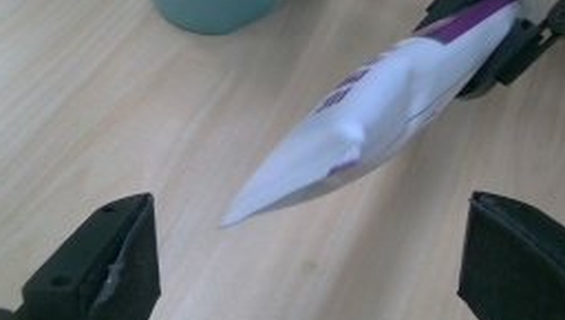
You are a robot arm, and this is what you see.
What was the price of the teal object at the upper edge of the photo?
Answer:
The photo cannot show its price.
In three-dimensional space, how far apart are the spot at pixel column 420, row 285 and the spot @ column 369, row 104? [cm]
Answer:
12
How far away does the spot at pixel column 539, row 32 sit from the point where this was shot? [cm]
Answer:
18
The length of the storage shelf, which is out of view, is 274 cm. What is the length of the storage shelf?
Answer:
The storage shelf is 274 cm long.
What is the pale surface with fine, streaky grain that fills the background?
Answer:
It appears to be a light wooden or wood-effect tabletop.
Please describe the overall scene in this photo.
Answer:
A white item with purple markings, tapering to a point, is held by a black gripper at the upper right above a pale wood-grain surface. Part of a teal, rounded object is visible at the top, and two dark gripper fingers enter from the lower left and lower right.
